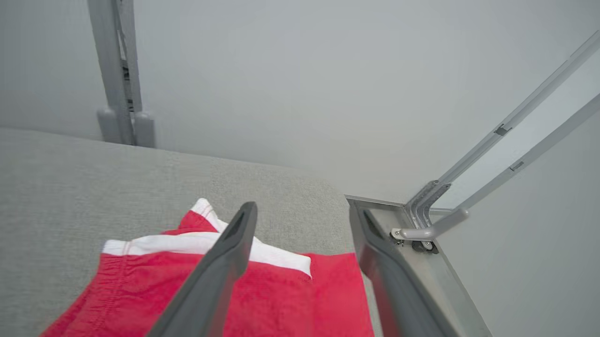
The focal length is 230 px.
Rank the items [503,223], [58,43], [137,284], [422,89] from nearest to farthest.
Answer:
[137,284], [58,43], [422,89], [503,223]

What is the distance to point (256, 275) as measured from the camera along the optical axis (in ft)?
0.588

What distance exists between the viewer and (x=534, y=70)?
590mm

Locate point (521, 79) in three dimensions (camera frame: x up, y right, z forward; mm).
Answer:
(296, 610, 605)

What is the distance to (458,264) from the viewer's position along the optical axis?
78.4 cm

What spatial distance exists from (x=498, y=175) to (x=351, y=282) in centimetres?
75.3

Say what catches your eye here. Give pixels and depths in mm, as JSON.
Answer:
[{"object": "grey metal bracket", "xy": [424, 232], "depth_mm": 869}]

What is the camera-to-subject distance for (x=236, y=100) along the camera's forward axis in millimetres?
553

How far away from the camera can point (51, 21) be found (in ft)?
1.238

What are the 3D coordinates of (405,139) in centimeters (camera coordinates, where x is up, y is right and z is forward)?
(14.7, 32.7, 71.4)

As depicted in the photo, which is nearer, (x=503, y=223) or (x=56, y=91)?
(x=56, y=91)

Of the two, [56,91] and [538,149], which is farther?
[538,149]

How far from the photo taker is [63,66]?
43.3 centimetres

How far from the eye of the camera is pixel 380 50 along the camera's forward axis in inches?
20.17

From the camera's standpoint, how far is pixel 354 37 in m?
0.486

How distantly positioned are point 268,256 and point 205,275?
0.421 feet

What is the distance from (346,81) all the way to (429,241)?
0.714 metres

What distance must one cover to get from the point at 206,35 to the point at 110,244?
44.8cm
